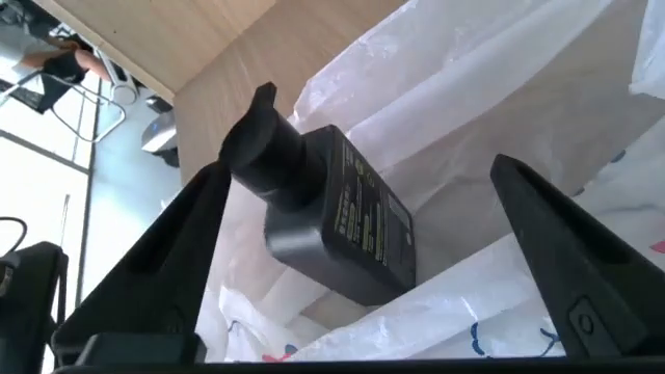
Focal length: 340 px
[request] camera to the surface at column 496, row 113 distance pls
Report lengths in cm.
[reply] Roughly 20.3 centimetres.
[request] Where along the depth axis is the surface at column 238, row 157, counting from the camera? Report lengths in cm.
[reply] Roughly 11.6 centimetres.
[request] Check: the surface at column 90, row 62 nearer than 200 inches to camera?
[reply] Yep.
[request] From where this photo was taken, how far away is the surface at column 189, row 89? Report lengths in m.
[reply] Roughly 0.509 metres.
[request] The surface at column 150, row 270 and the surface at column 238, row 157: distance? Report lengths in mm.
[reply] Roughly 50 millimetres.
